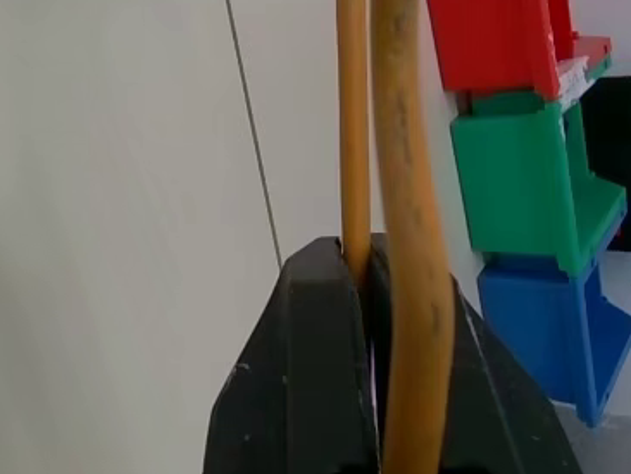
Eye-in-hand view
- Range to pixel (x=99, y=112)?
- About 241mm.
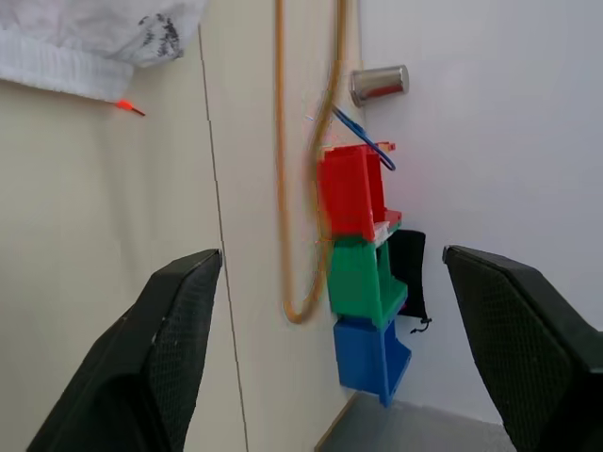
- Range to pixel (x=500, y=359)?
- About 76mm.
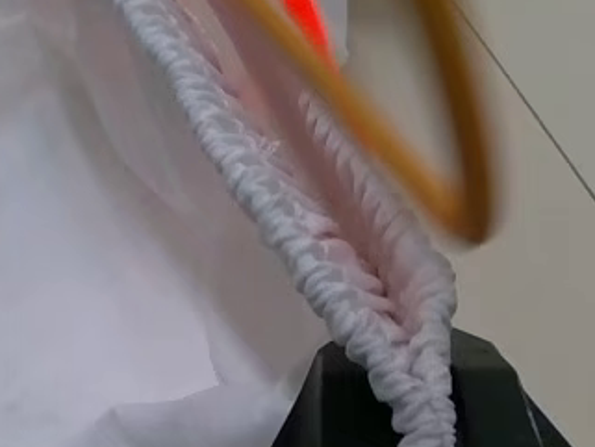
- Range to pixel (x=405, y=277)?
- About 76mm.
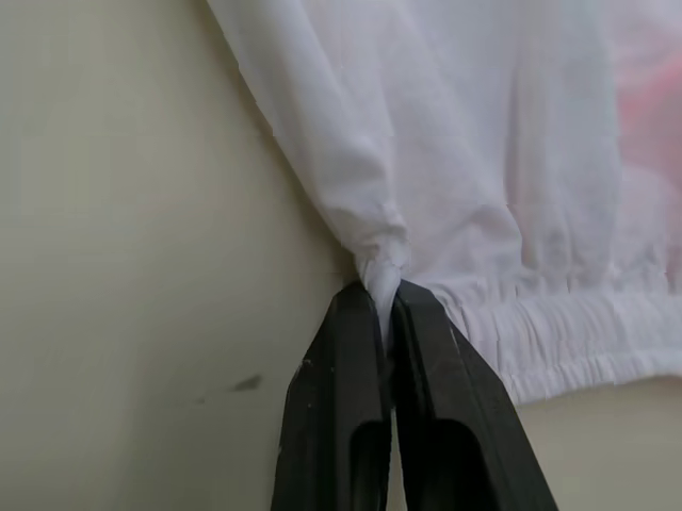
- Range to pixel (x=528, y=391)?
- About 97mm.
